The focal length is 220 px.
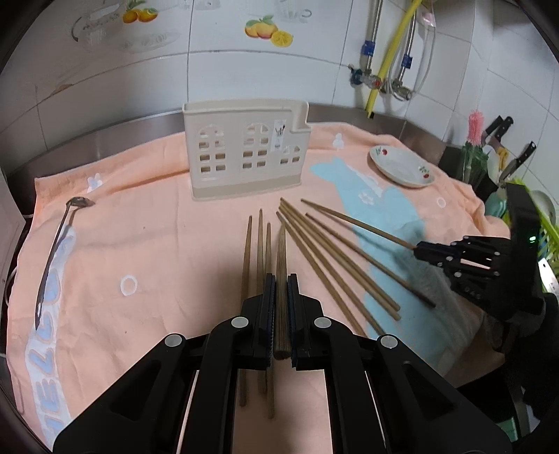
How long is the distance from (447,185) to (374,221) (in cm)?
29.7

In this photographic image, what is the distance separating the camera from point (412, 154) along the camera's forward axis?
0.518 metres

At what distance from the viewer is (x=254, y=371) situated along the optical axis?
165 millimetres

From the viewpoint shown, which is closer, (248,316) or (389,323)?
(248,316)

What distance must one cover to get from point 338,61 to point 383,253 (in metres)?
0.429

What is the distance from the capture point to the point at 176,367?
51mm

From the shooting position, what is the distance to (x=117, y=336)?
154 millimetres

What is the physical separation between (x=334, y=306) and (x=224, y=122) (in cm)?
26.0

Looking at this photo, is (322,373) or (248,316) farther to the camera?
(322,373)

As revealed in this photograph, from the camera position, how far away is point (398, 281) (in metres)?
0.256

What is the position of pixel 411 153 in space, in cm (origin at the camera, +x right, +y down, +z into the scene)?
(37.9, -21.1, 52.1)

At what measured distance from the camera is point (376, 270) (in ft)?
0.878

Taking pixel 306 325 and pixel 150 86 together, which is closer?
pixel 306 325

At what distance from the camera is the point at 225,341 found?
0.067 m

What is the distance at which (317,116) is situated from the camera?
444 mm

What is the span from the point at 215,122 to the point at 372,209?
0.969ft

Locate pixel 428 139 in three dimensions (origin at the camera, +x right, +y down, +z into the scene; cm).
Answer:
(45.5, -26.8, 51.2)

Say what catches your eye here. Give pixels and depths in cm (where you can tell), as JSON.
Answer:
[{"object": "metal spoon", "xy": [52, 251]}, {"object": "cream house-shaped utensil holder", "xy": [245, 150], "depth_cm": 29.0}, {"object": "green rack", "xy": [545, 238]}]
